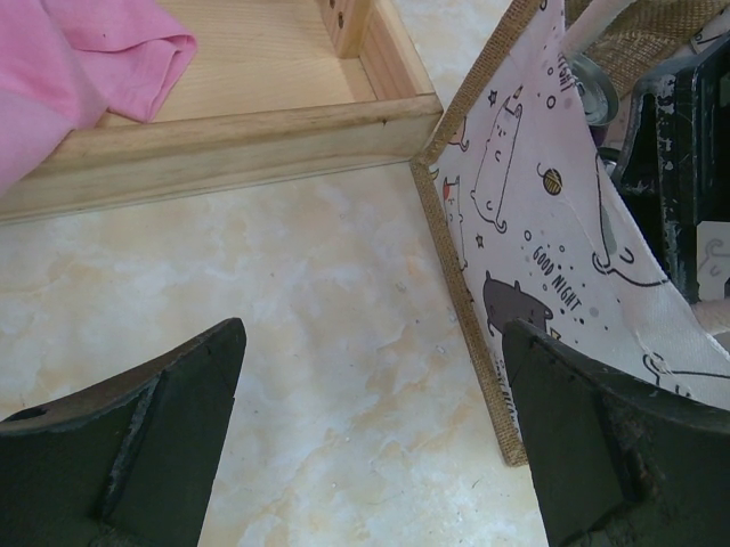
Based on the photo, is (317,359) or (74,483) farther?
(317,359)

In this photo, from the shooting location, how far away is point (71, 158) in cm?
21.3

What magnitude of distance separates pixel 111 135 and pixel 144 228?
0.059 metres

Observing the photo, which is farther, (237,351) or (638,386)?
(237,351)

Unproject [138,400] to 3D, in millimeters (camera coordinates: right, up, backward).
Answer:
(-45, -25, -86)

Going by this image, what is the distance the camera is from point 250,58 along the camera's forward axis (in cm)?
32.1

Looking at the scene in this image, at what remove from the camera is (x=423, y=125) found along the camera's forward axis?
0.967ft

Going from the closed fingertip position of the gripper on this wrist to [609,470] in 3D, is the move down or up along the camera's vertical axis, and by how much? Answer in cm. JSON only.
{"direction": "down", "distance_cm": 1.7}

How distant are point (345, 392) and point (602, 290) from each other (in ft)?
0.478

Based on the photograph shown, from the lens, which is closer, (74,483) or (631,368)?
(74,483)

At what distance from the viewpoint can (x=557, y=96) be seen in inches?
7.61

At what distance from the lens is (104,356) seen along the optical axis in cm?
22.9

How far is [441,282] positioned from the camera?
302 millimetres

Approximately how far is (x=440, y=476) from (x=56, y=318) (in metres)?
0.225

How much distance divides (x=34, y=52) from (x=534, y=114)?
0.248 m

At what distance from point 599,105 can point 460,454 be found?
0.210m

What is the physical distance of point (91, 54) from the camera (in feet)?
0.916

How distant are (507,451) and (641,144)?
19.2cm

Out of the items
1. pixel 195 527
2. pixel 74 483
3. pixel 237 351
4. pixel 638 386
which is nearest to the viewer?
pixel 74 483

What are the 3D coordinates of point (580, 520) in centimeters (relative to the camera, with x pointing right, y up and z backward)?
(4.4, -5.2, -9.3)

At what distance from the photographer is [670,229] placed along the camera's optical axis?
0.154m

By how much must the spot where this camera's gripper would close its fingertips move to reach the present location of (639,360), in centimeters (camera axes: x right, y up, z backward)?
(10.7, -1.6, -2.9)

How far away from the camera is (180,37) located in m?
0.298

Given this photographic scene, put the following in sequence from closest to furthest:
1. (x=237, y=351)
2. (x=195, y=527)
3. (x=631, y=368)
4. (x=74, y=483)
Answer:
(x=74, y=483) → (x=195, y=527) → (x=237, y=351) → (x=631, y=368)

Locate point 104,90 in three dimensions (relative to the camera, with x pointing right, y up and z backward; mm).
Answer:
(-165, 114, -273)

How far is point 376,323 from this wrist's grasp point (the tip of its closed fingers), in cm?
12.9

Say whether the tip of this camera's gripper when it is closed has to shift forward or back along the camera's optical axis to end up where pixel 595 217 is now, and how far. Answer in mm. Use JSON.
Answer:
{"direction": "forward", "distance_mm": 34}
